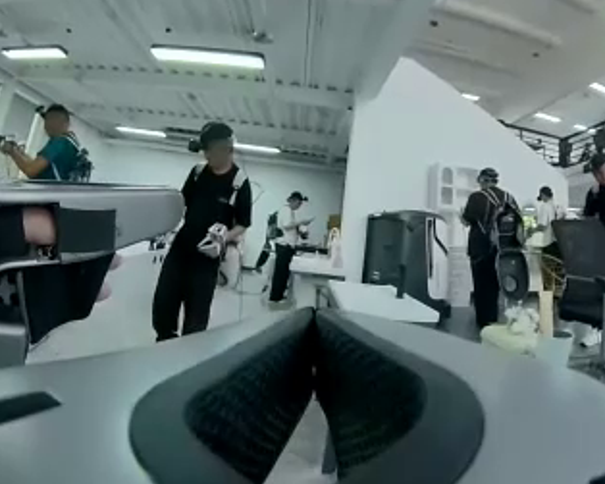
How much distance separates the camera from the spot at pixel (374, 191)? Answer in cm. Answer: 319.5
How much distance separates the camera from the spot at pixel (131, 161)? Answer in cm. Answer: 552.9
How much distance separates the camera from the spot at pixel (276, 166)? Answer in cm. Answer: 571.0
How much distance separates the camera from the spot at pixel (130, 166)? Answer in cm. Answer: 552.6
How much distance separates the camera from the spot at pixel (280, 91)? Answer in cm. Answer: 325.2
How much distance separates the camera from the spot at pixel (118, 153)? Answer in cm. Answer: 548.2
